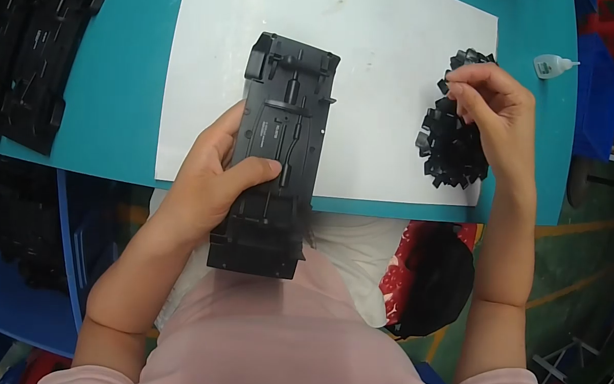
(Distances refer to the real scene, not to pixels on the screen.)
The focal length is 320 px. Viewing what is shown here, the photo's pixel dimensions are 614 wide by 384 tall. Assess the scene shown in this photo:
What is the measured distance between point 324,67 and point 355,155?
3.96 inches

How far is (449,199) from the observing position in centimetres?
35.4

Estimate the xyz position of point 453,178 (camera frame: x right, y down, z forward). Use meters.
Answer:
(0.176, -0.012, 0.350)

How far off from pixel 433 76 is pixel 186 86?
263mm

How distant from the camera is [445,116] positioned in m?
0.321

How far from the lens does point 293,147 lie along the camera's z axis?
0.244 meters

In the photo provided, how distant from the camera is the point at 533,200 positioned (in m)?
0.255

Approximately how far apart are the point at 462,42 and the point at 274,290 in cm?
37.2

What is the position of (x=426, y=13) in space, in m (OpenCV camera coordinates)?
(0.141, -0.199, 0.302)

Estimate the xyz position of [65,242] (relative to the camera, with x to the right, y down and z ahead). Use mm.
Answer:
(-388, 97, 399)

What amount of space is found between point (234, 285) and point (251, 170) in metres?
0.210

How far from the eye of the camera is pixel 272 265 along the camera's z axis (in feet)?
0.807

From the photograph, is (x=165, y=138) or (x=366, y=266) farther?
(x=366, y=266)

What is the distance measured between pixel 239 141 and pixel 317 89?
0.077 meters

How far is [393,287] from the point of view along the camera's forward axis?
2.246 feet

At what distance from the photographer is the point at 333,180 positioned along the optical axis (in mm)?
316

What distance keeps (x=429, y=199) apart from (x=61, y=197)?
52.3 centimetres

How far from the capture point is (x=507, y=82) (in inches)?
8.75

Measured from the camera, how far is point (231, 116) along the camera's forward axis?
231mm
